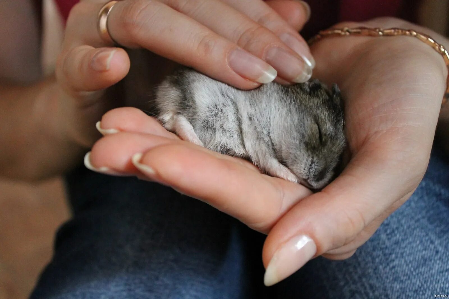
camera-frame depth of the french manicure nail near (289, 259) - 0.14 m
